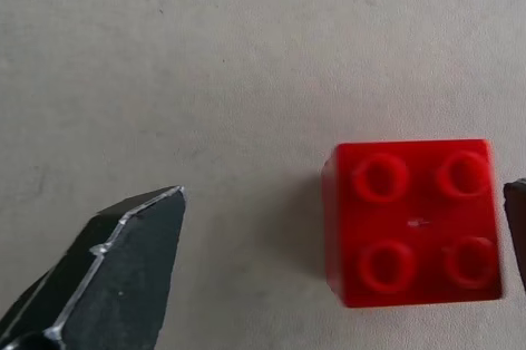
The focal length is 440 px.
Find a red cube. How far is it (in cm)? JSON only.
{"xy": [411, 220], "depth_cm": 8.8}
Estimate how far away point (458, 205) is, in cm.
8.9
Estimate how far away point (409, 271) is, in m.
0.084
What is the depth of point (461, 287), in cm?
8.5
